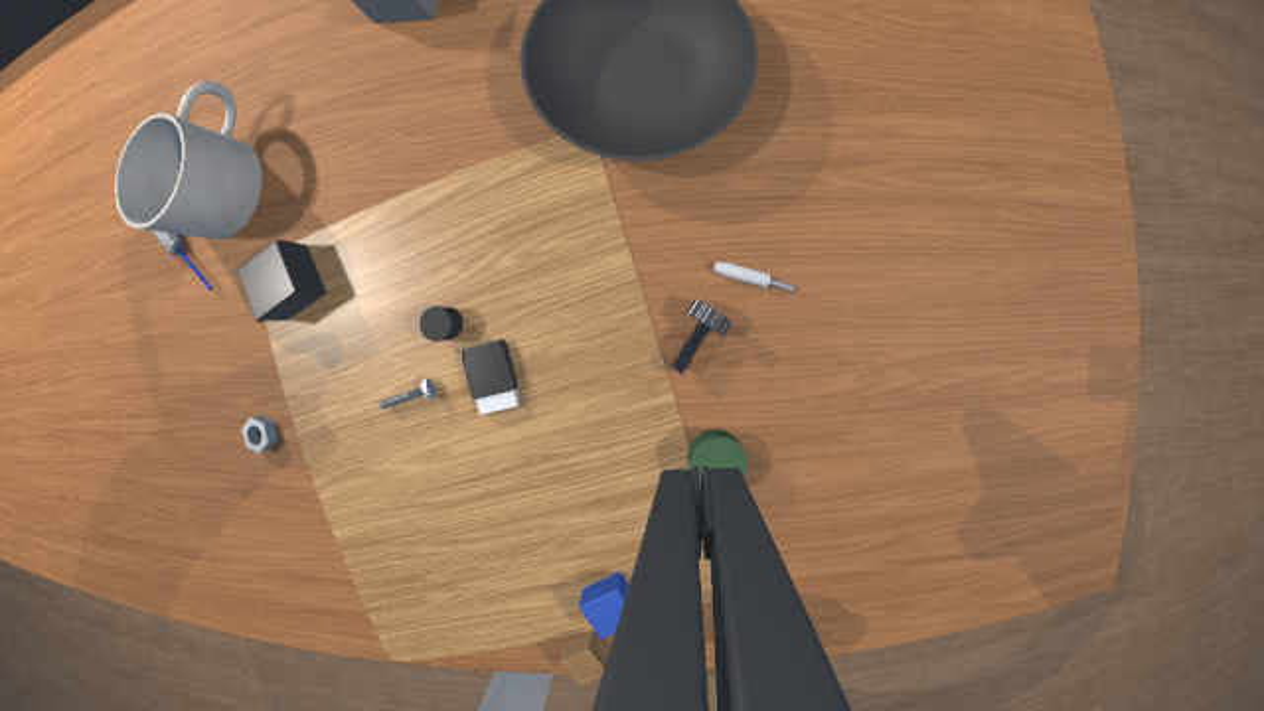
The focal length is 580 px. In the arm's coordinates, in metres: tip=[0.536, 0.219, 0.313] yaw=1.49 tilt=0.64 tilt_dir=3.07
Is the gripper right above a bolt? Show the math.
Bolt: pixel (702, 326)
Where the gripper would land, going straight down: (671, 371)
Error right in the picture ≈ 0.019 m
Error up in the picture ≈ 0.031 m
Picture right, in the arm's axes = (cos(yaw), sin(yaw)) = (cos(1.49), sin(1.49)) = (0.081, 0.997)
Picture up, in the arm's axes = (-sin(yaw), cos(yaw)) = (-0.997, 0.081)
Move = error right × picture right + error up × picture up = 0.019 × (0.081, 0.997) + 0.031 × (-0.997, 0.081) = (-0.029, 0.021) m
Target = tip + move = (0.536, 0.219) + (-0.029, 0.021) = (0.507, 0.240) m
Length of the move = √((-0.029)² + 0.021²) = 0.036 m
Lined up (within 0.02 m)? 0.036 ≥ 0.02, so no
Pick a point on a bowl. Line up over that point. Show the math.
Bowl: pixel (638, 72)
Where the gripper would land, going straight down: (671, 371)
Error right in the picture ≈ -0.018 m
Error up in the picture ≈ 0.208 m
Picture right, in the arm's axes = (cos(yaw), sin(yaw)) = (cos(1.49), sin(1.49)) = (0.081, 0.997)
Picture up, in the arm's axes = (-sin(yaw), cos(yaw)) = (-0.997, 0.081)
Move = error right × picture right + error up × picture up = -0.018 × (0.081, 0.997) + 0.208 × (-0.997, 0.081) = (-0.209, -0.001) m
Target = tip + move = (0.536, 0.219) + (-0.209, -0.001) = (0.327, 0.218) m
Length of the move = √((-0.209)² + (-0.001)²) = 0.209 m
Lined up already (within 0.02 m)? 0.209 ≥ 0.02, so no
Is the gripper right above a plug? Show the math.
Plug: pixel (749, 275)
Where the gripper would land, going straight down: (671, 371)
Error right in the picture ≈ 0.052 m
Error up in the picture ≈ 0.063 m
Picture right, in the arm's axes = (cos(yaw), sin(yaw)) = (cos(1.49), sin(1.49)) = (0.081, 0.997)
Picture up, in the arm's axes = (-sin(yaw), cos(yaw)) = (-0.997, 0.081)
Move = error right × picture right + error up × picture up = 0.052 × (0.081, 0.997) + 0.063 × (-0.997, 0.081) = (-0.059, 0.057) m
Target = tip + move = (0.536, 0.219) + (-0.059, 0.057) = (0.477, 0.276) m
Length of the move = √((-0.059)² + 0.057²) = 0.082 m
Lined up (within 0.02 m)? 0.082 ≥ 0.02, so no
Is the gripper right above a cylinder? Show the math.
Cylinder: pixel (717, 451)
Where the gripper would land, going straight down: (671, 371)
Error right in the picture ≈ 0.028 m
Error up in the picture ≈ -0.049 m
Picture right, in the arm's axes = (cos(yaw), sin(yaw)) = (cos(1.49), sin(1.49)) = (0.081, 0.997)
Picture up, in the arm's axes = (-sin(yaw), cos(yaw)) = (-0.997, 0.081)
Move = error right × picture right + error up × picture up = 0.028 × (0.081, 0.997) + (-0.049) × (-0.997, 0.081) = (0.051, 0.024) m
Target = tip + move = (0.536, 0.219) + (0.051, 0.024) = (0.587, 0.243) m
Length of the move = √(0.051² + 0.024²) = 0.056 m
Lined up (within 0.02 m)? 0.056 ≥ 0.02, so no
